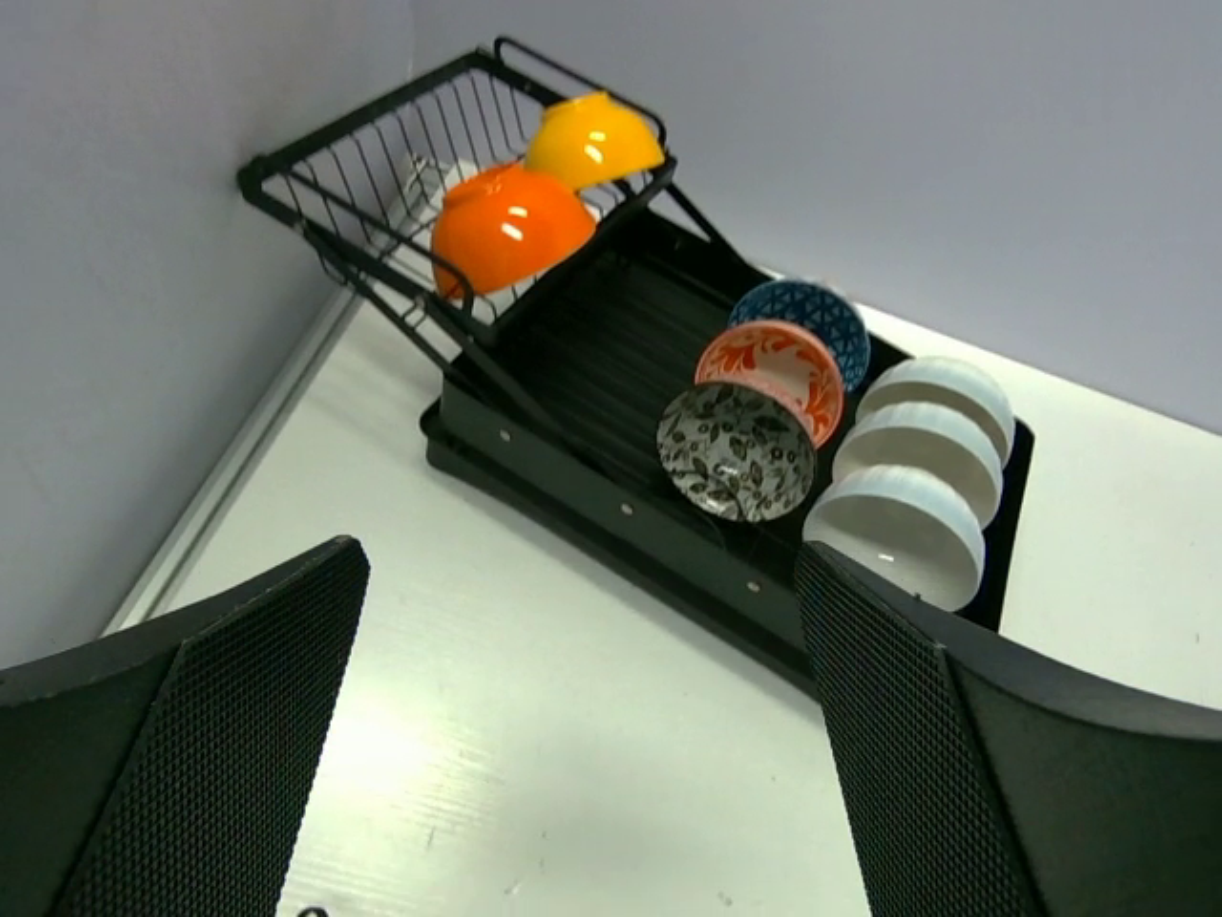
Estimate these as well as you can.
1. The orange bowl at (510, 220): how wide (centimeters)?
I'd put it at 9.7 centimeters.
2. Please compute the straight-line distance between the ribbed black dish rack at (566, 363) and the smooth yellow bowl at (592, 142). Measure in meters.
My estimate is 0.175 meters.
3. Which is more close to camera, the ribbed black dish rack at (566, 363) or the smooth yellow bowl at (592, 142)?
The smooth yellow bowl is the nearer one.
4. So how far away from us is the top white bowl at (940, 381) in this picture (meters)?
It's about 0.550 meters away.
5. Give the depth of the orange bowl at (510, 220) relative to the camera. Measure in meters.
Somewhere near 0.460 meters.
